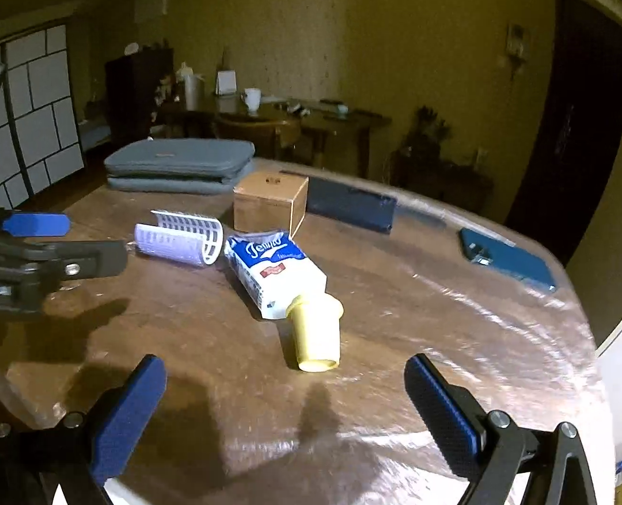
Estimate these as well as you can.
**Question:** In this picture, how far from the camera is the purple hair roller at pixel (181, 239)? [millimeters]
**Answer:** 235mm

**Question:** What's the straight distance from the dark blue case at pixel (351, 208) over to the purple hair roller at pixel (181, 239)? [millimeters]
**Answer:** 196mm

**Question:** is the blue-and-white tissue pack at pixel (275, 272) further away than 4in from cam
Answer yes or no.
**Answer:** Yes

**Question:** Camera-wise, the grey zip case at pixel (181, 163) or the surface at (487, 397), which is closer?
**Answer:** The surface at (487, 397)

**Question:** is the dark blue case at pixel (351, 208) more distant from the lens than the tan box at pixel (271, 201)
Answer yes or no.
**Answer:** Yes

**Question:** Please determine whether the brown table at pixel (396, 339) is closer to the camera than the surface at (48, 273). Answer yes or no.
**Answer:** No

